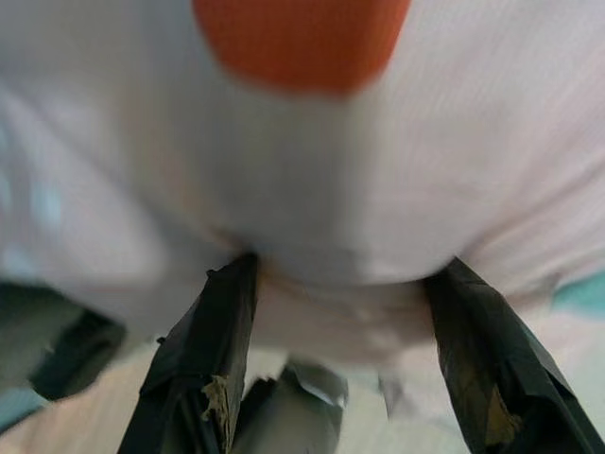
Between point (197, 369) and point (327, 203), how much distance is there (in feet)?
0.123

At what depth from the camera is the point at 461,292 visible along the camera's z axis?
78 mm

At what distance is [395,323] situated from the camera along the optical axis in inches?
4.19

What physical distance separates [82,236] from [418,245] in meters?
0.085

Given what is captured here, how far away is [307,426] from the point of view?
273 mm

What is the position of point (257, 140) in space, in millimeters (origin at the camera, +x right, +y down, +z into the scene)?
(-8, -14, 65)

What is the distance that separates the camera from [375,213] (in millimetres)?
73

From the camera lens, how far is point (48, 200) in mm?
94

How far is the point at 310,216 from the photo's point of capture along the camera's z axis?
0.251ft

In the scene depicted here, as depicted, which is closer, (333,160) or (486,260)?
(333,160)

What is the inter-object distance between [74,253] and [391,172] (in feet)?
0.290

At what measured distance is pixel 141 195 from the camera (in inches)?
3.56

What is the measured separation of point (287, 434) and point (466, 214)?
0.241m

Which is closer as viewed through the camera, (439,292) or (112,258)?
(439,292)

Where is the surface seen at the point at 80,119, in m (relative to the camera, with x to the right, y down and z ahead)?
(-0.046, -0.021, 0.078)

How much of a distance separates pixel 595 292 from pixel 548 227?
34 mm

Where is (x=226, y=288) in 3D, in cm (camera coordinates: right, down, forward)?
(-1.6, 1.4, 7.9)

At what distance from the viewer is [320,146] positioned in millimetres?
62

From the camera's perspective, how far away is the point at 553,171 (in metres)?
0.072

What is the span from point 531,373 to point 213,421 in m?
0.056

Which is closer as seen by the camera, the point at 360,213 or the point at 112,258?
the point at 360,213
